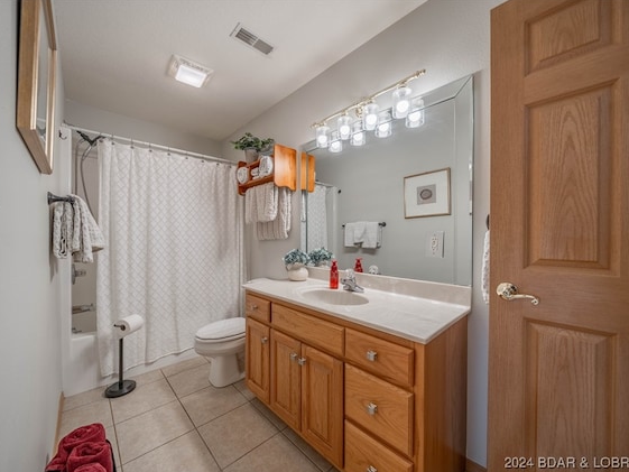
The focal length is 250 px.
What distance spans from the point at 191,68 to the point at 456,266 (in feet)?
7.29

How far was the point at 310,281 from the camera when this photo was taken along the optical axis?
6.42ft

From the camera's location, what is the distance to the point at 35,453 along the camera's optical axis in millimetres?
781

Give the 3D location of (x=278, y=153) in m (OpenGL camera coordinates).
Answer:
(-0.30, 0.68, -2.05)

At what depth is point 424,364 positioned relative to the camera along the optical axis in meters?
0.91

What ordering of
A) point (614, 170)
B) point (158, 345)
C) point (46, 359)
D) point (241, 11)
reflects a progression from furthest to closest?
point (158, 345)
point (241, 11)
point (46, 359)
point (614, 170)

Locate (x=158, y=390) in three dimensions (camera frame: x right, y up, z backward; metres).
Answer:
(-1.19, -1.18, -1.86)

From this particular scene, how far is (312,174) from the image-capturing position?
2.07 metres

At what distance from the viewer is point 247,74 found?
6.42ft

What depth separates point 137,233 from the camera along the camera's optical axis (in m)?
2.07

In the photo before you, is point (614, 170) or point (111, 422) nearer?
point (614, 170)

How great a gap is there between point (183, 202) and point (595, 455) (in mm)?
2818

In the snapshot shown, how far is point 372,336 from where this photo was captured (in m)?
1.04

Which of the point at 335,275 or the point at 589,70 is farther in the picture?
the point at 335,275

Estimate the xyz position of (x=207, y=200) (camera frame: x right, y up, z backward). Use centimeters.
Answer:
(-108, 36, -248)

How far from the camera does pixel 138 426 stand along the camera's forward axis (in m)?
1.51

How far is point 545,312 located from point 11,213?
1.66m

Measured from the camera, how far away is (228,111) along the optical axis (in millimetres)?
2495

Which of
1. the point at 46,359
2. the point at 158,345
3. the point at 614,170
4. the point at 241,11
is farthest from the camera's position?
the point at 158,345

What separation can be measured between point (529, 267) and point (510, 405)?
54cm

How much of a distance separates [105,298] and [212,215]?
1.10m

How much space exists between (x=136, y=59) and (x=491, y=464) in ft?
9.92

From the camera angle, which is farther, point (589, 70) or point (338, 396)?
point (338, 396)
